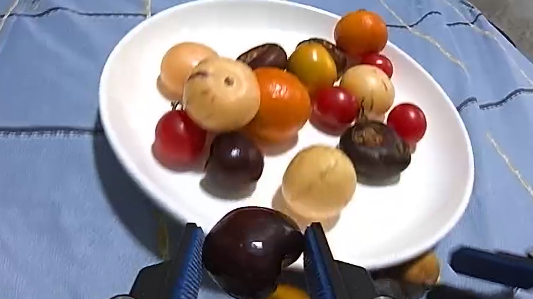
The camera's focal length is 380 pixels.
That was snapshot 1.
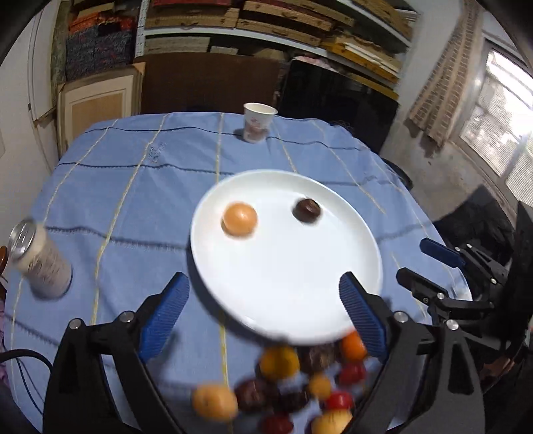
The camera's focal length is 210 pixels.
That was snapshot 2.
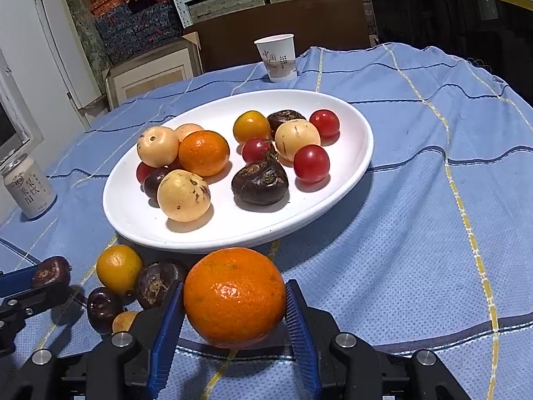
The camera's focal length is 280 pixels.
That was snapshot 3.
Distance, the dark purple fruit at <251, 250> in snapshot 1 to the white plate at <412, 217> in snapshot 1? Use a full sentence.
A straight line from the dark purple fruit at <251, 250> in snapshot 1 to the white plate at <412, 217> in snapshot 1 would be 5.8 inches long.
